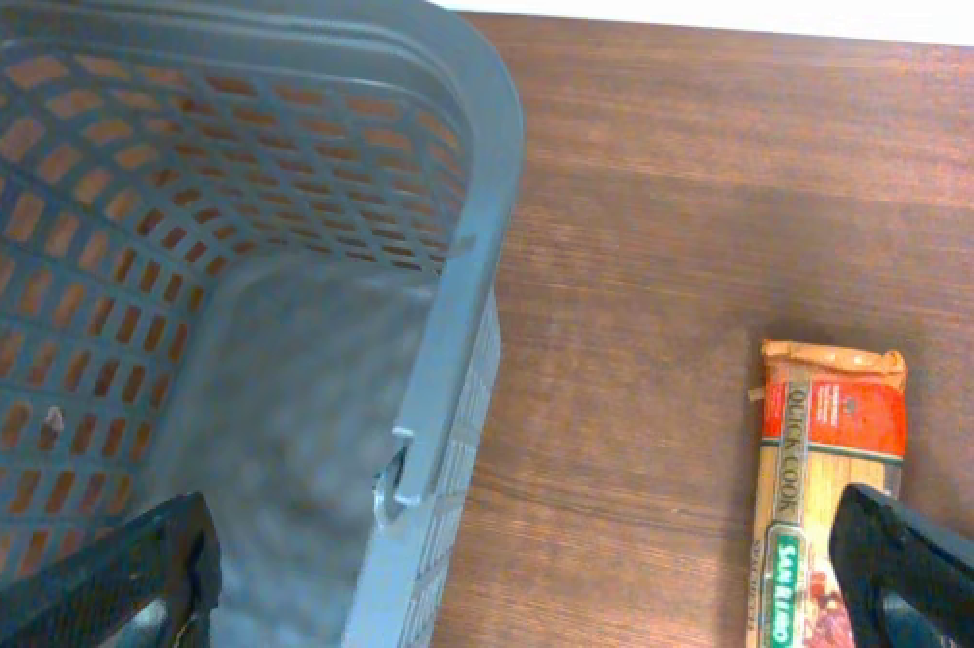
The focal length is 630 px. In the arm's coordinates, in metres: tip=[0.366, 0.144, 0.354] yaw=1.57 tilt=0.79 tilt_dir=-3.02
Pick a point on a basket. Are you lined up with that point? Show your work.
Basket: pixel (215, 153)
Going straight down, the gripper lands at: (589, 514)
Gap right in the image ≈ -0.203 m
Gap up in the image ≈ 0.195 m
Image right, in the arm's axes = (cos(yaw), sin(yaw)) = (cos(1.57), sin(1.57)) = (0.001, 1.000)
Image up, in the arm's axes = (-sin(yaw), cos(yaw)) = (-1.000, 0.001)
Move = gap right * image right + gap up * image up = -0.203 * (0.001, 1.000) + 0.195 * (-1.000, 0.001) = (-0.195, -0.203) m
Goal = tip + move = (0.366, 0.144) + (-0.195, -0.203) = (0.171, -0.059) m
Distance to move = sqrt((-0.195)^2 + (-0.203)^2) = 0.281 m
Lined up (within 0.02 m)? 0.281 >= 0.02, so no
